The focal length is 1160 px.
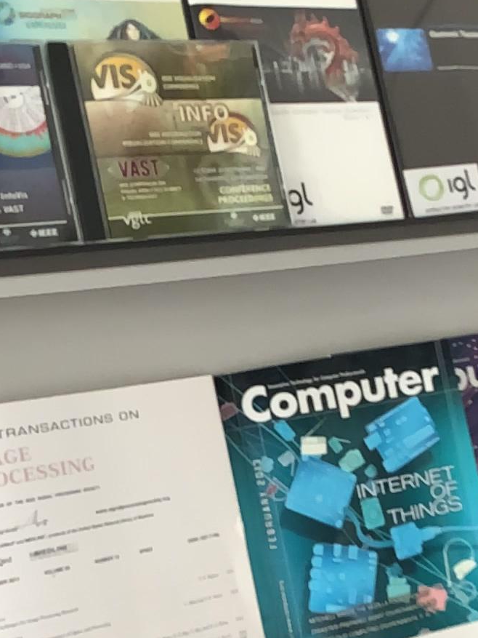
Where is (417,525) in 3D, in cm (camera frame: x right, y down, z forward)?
(14, 16, 89)

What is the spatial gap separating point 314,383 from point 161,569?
0.19 metres

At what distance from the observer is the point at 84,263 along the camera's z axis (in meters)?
0.70

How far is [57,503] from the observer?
2.53ft

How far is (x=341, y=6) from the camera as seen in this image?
2.67ft

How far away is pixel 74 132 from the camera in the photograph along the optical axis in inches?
27.3

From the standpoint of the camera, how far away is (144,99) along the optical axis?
72 cm

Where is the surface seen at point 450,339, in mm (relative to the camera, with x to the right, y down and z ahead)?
(178, 18, 974)

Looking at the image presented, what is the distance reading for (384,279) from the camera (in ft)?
3.17

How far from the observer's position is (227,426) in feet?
2.83

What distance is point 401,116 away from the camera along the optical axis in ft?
2.67

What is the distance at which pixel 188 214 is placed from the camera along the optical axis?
0.71 meters

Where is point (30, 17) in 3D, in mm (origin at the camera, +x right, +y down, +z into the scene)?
(-124, -180, 704)
